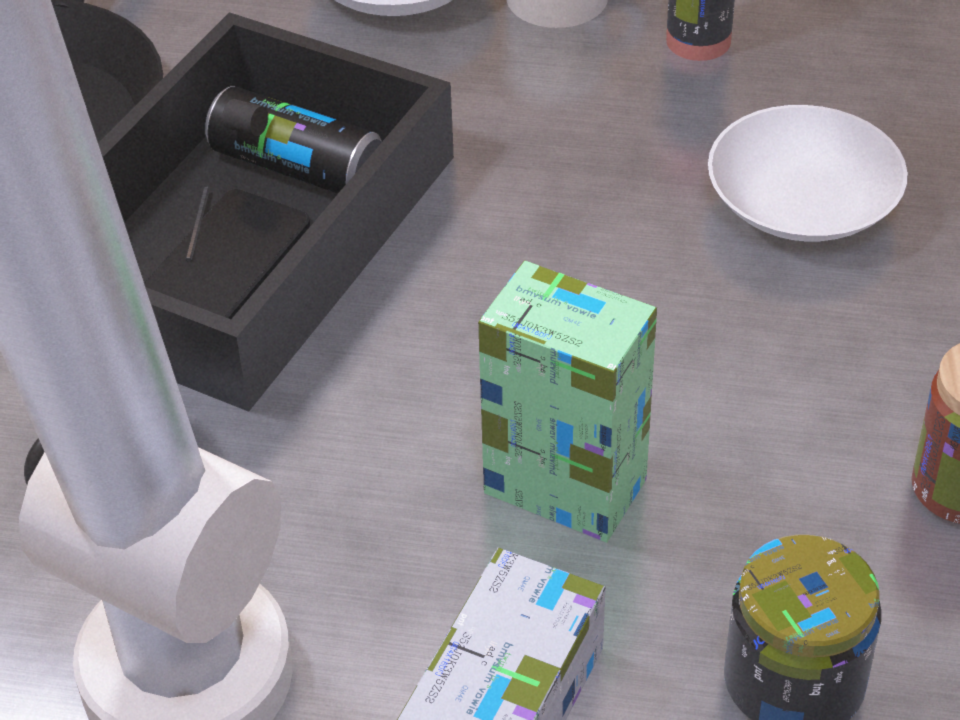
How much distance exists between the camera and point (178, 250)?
1450mm

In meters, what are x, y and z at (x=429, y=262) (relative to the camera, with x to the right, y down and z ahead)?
(-0.038, -0.073, 1.451)

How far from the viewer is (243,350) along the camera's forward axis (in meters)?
1.314

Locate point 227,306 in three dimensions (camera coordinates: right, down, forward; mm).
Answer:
(-183, -39, 1409)

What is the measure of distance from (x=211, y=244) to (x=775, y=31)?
20.43 inches

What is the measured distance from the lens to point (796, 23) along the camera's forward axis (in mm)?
1640

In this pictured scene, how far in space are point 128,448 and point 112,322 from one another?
0.298 ft

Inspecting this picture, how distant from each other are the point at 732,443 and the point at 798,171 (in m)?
0.283

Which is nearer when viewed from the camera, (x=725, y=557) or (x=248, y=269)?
(x=725, y=557)

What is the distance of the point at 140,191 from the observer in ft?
4.890

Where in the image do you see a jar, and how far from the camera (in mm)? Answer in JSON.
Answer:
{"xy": [802, 631], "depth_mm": 1101}

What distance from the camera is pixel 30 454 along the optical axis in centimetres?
124.7

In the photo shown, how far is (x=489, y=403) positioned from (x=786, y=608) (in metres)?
0.235

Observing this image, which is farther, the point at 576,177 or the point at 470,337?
the point at 576,177

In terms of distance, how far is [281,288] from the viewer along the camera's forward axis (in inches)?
52.55

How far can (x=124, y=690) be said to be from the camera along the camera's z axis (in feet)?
3.792

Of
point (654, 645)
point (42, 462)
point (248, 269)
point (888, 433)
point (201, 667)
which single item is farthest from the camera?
point (248, 269)

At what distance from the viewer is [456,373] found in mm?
1373

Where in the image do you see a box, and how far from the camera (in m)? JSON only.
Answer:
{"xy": [566, 398], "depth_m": 1.186}
